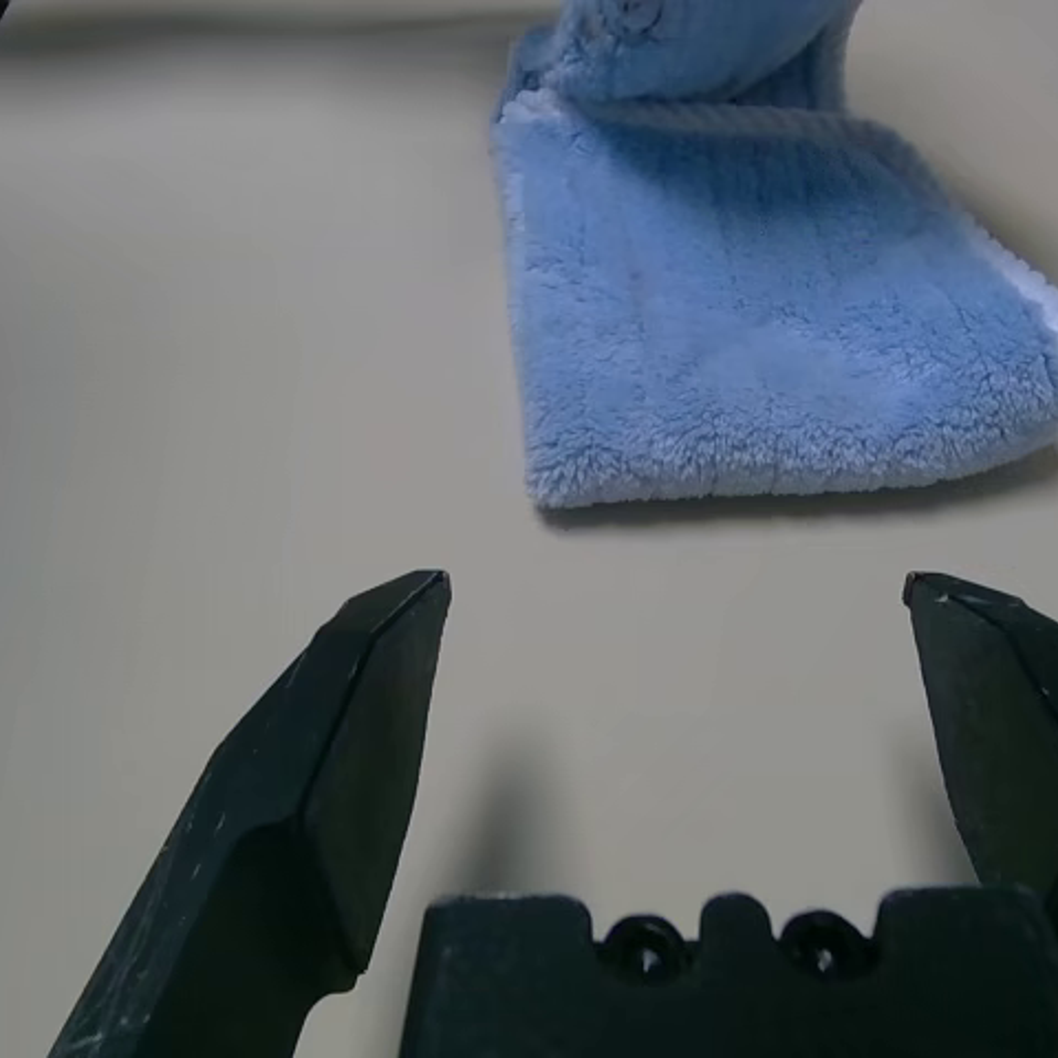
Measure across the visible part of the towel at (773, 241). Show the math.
Actual span ≈ 12.3 cm
Endpoints: (509, 257), (982, 230)
Span in pixels = √((982 − 509)² + (257 − 230)²) = 474 px
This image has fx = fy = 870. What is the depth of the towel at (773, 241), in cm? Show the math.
Distance = focal length × actual span / span in pixels = 870 × 12.3 / 474 = 22.6 cm
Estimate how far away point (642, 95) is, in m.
0.260
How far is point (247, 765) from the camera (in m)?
0.079
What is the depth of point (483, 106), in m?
0.306
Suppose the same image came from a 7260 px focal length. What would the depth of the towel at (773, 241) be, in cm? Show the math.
Distance = focal length × actual span / span in pixels = 7260 × 12.3 / 474 = 188.4 cm
